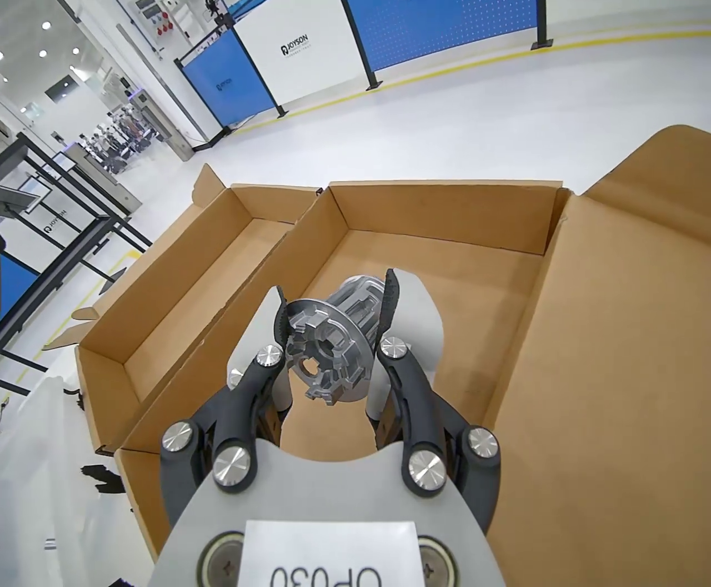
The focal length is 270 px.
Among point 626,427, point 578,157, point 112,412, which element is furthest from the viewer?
point 578,157

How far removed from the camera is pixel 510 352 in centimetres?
17.7

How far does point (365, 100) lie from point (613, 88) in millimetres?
1947

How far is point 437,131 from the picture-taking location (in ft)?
5.46

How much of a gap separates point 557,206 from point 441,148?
5.341 ft

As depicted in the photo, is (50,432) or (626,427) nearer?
(626,427)

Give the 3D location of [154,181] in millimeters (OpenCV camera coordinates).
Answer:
(-2707, -1535, 3867)

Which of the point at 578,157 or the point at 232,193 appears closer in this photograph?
the point at 232,193

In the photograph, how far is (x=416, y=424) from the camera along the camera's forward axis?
0.07 m

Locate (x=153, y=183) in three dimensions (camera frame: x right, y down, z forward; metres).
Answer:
(-2.713, -1.497, 3.852)

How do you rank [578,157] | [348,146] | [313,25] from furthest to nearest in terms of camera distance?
[313,25]
[348,146]
[578,157]

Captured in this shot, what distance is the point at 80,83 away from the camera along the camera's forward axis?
3696 millimetres

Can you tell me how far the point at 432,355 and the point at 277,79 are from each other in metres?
4.13

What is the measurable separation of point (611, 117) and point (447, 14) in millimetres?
1635

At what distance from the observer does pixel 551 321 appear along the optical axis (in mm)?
146

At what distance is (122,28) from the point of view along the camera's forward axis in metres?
2.67

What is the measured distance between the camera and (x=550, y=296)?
0.502 feet

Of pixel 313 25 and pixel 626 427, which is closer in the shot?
pixel 626 427

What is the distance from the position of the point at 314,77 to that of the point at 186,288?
353.9cm

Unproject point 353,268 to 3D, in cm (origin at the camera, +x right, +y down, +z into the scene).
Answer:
(1.1, -2.0, 29.3)

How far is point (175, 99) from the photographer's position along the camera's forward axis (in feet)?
10.98

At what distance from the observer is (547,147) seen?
1181 millimetres

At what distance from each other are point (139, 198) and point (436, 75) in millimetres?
4001
